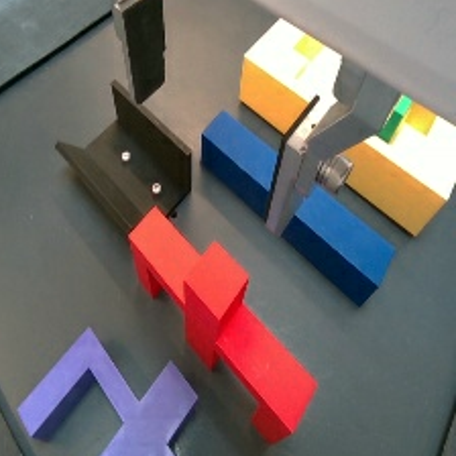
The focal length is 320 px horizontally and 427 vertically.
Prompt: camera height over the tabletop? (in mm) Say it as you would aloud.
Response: Two hundred eighty-six millimetres

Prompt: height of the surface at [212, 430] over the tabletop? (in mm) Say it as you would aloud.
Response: Zero millimetres

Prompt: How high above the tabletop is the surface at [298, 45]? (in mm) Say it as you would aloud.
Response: Forty-nine millimetres

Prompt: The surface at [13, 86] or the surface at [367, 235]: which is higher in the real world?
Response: The surface at [367, 235]

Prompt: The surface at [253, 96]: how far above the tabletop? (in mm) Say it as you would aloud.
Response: Eighteen millimetres

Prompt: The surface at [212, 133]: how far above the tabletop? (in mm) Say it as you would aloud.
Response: Thirty-seven millimetres

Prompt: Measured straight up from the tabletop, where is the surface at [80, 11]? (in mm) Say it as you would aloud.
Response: Twenty millimetres

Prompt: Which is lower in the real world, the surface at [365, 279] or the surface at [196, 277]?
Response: The surface at [365, 279]

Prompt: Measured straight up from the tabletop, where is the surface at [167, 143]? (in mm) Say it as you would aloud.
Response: Forty-two millimetres

